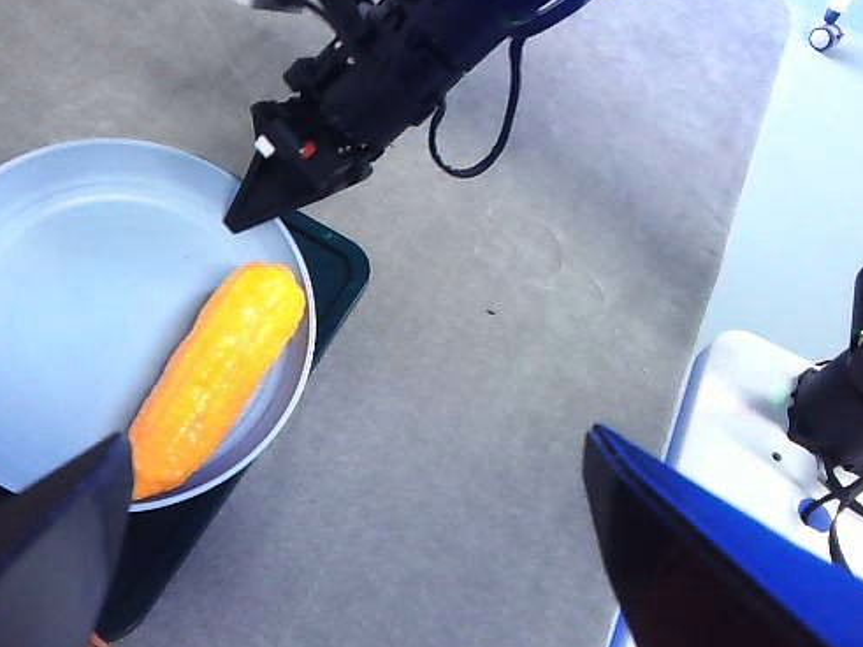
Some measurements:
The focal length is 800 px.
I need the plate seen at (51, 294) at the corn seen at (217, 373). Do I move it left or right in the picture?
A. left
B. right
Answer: B.
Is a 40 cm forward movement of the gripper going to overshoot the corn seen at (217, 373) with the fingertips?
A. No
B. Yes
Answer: B.
